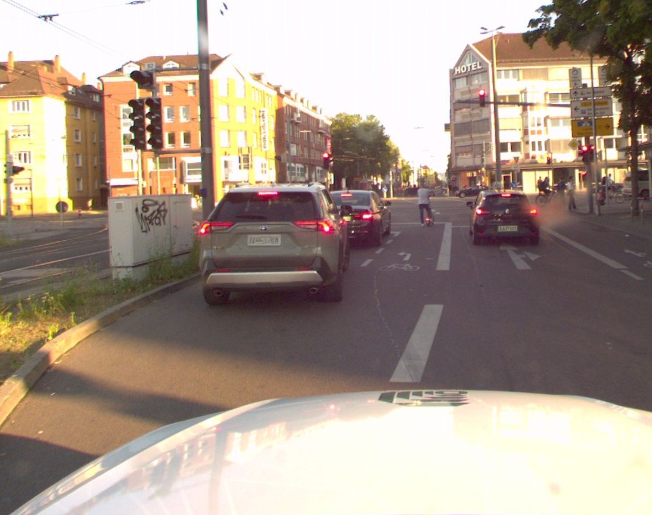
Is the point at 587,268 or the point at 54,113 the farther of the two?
the point at 54,113

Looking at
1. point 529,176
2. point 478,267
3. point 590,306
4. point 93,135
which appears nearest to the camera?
point 590,306

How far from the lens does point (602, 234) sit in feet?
50.4

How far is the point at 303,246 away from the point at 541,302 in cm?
325

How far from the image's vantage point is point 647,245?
12.4 m

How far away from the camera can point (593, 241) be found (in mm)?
13739

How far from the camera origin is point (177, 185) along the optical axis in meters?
73.5

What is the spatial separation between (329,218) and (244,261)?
1.21 metres

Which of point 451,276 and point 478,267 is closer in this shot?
point 451,276

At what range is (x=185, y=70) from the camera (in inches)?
479

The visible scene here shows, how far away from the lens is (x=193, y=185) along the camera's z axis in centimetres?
7319

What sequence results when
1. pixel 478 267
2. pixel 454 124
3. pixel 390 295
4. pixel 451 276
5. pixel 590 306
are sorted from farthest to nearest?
pixel 454 124 > pixel 478 267 > pixel 451 276 > pixel 390 295 > pixel 590 306

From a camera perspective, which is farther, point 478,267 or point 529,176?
point 529,176

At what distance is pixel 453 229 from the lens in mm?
18849

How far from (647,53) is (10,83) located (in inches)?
3276

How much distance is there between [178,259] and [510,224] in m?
7.78

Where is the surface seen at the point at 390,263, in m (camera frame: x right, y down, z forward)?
(1.42, 0.12, 11.37)

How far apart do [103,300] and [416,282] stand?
4643 millimetres

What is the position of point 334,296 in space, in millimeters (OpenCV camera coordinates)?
(186, 510, 7742)

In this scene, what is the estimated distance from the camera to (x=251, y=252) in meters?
7.11

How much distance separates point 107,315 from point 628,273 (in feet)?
26.3

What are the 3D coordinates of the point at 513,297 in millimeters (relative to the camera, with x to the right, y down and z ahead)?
(2655, 563, 7414)

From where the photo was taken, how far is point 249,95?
73.7 m
